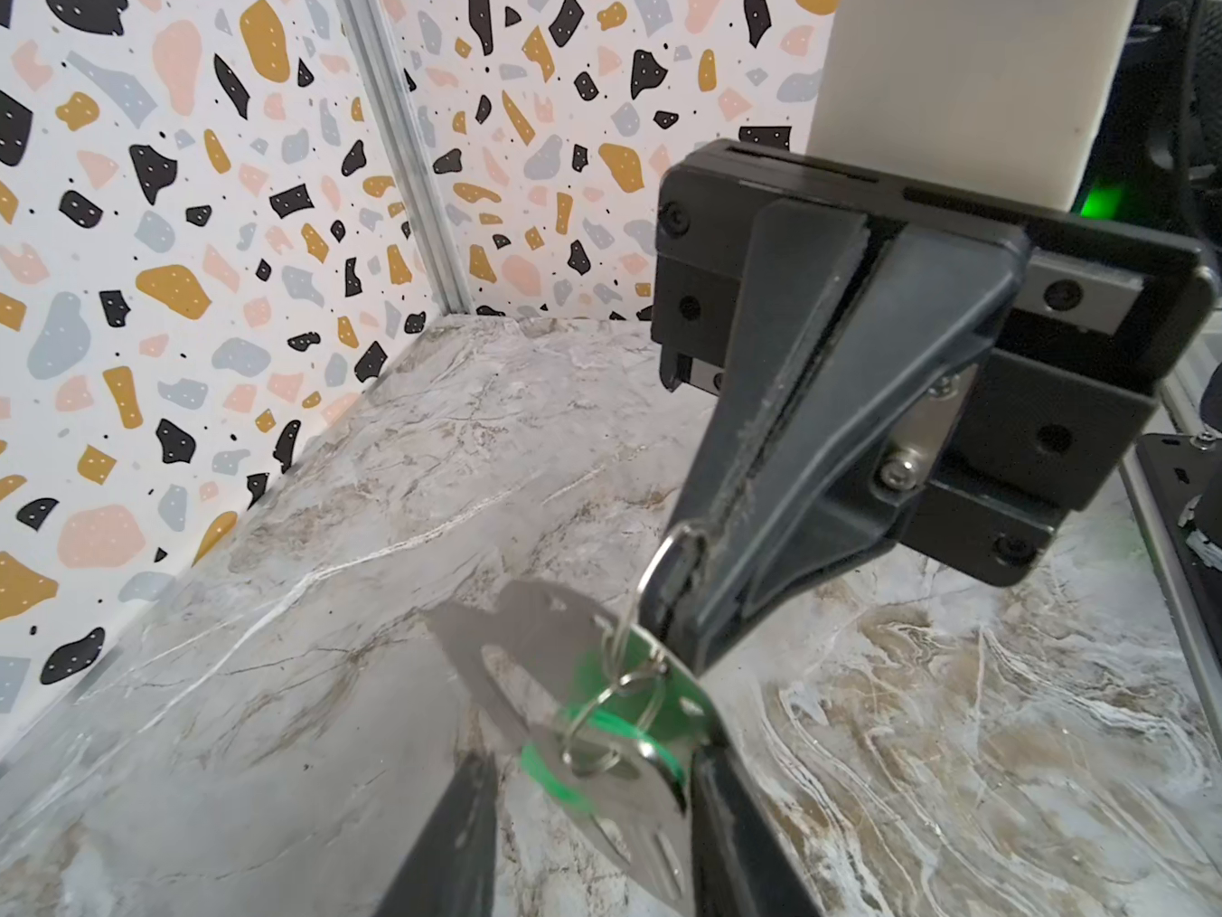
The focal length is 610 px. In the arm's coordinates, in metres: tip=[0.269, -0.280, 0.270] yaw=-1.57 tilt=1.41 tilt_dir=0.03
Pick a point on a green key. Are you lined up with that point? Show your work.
Green key: pixel (639, 697)
Spot straight below the gripper: below the image
Error right in the image ~ 0.012 m
Error up in the image ~ 0.003 m
Image right, in the arm's axes = (cos(yaw), sin(yaw)) = (cos(-1.57), sin(-1.57)) = (0.001, -1.000)
Image up, in the arm's axes = (-sin(yaw), cos(yaw)) = (1.000, 0.001)
Move = error right * image right + error up * image up = 0.012 * (0.001, -1.000) + 0.003 * (1.000, 0.001) = (0.003, -0.012) m
Goal = tip + move = (0.269, -0.280) + (0.003, -0.012) = (0.272, -0.292) m
Distance to move = sqrt(0.003**2 + (-0.012)**2) = 0.012 m
Lined up (within 0.02 m)? 0.012 < 0.02, so yes
